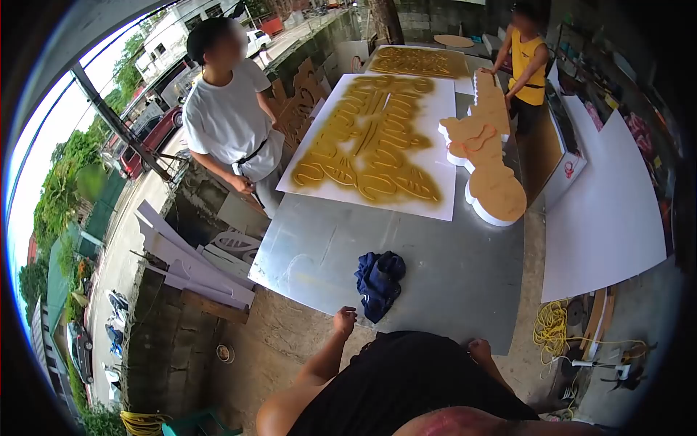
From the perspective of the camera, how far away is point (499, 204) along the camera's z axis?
831 millimetres

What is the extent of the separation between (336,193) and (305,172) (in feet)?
0.792

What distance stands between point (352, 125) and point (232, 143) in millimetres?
720

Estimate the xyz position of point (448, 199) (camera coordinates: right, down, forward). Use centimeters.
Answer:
(45.6, -7.7, 96.4)

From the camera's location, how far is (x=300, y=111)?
2.076 meters

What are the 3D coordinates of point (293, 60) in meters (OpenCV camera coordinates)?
(-0.575, -1.581, 1.804)

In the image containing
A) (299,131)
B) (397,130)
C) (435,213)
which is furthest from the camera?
(299,131)

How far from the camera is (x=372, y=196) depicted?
3.417 feet

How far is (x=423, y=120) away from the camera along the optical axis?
1.212 metres

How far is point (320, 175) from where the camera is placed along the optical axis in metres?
1.163

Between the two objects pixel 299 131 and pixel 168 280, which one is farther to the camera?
pixel 299 131

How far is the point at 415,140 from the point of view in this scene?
1.151 m

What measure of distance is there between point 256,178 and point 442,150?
100.6cm

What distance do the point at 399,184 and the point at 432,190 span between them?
0.161 metres

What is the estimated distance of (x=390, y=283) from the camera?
2.609 feet

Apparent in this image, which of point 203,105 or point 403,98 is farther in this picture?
point 403,98

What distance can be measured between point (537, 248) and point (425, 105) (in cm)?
155.8

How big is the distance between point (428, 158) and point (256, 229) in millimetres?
1437

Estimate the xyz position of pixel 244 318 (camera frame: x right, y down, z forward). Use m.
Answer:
(-0.917, 0.888, 1.632)

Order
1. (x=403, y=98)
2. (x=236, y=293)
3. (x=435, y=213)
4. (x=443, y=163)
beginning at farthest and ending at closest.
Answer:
(x=236, y=293) > (x=403, y=98) > (x=443, y=163) > (x=435, y=213)

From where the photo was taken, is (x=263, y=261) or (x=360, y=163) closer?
(x=263, y=261)

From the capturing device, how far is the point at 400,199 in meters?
1.011

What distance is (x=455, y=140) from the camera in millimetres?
1024
